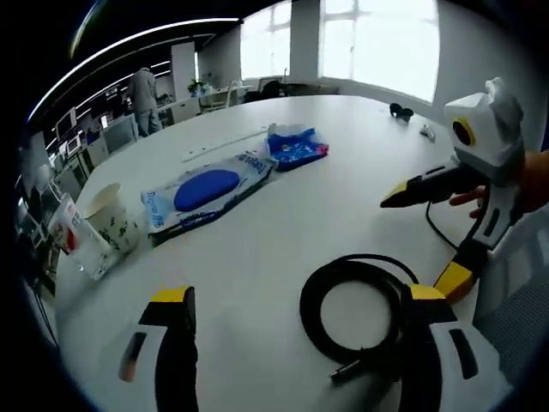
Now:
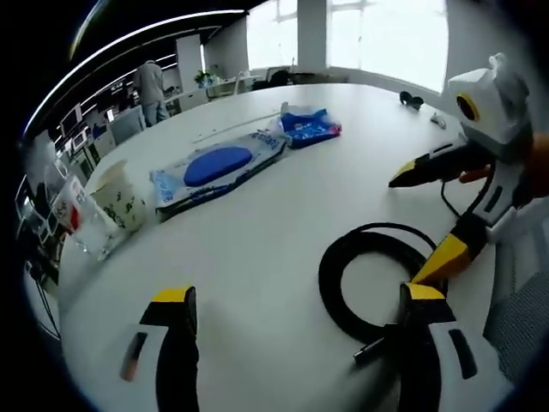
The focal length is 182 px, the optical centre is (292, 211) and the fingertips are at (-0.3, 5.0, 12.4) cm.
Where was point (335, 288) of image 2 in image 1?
[315, 316]
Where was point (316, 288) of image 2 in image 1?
[298, 314]
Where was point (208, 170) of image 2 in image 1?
[198, 194]
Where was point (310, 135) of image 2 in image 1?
[296, 157]
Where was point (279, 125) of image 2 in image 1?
[266, 148]
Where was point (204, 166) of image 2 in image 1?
[193, 190]
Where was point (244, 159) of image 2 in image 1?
[232, 183]
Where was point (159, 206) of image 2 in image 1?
[150, 231]
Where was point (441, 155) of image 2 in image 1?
[433, 177]
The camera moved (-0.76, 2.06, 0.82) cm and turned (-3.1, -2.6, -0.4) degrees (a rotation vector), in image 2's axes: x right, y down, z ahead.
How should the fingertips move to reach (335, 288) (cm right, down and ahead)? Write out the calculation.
In image 1: (315, 316)
Lens distortion: too large to triangulate
Depth by eye ≈ 12.7 cm
Right of the camera ≈ 3.2 cm
Down from the camera ≈ 5.9 cm
From the fingertips = (right, down, depth) - fingertips = (3.2, 5.9, 12.7) - (-0.3, 5.0, 12.4) = (3.5, 0.9, 0.3) cm
If I closed now, would that point be between the fingertips? maybe
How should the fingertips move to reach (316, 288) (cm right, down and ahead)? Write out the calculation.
In image 1: (298, 314)
Lens distortion: too large to triangulate
Depth by eye ≈ 13.2 cm
Right of the camera ≈ 1.8 cm
Down from the camera ≈ 6.0 cm
From the fingertips = (right, down, depth) - fingertips = (1.8, 6.0, 13.2) - (-0.3, 5.0, 12.4) = (2.1, 1.0, 0.8) cm
If I closed now, would that point be between the fingertips? maybe
